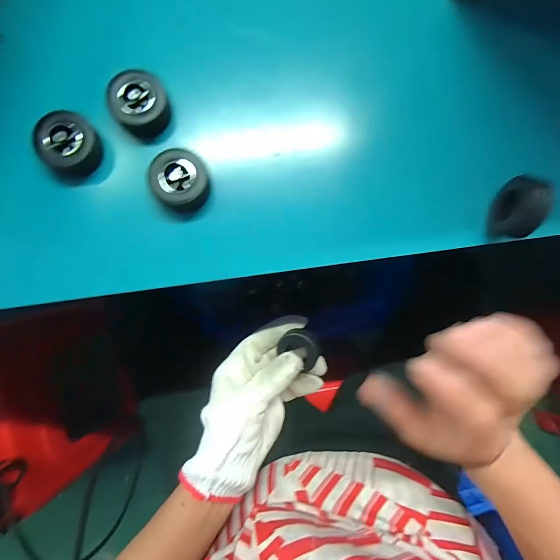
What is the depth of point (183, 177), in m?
0.197
